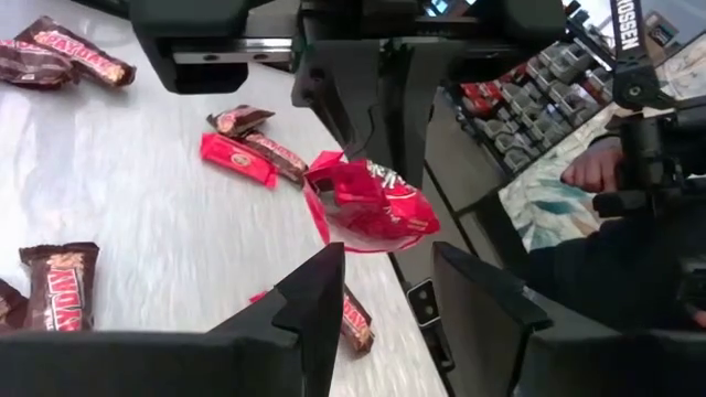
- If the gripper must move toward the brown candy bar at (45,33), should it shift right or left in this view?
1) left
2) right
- 1
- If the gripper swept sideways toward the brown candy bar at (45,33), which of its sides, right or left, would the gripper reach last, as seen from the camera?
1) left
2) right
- 1
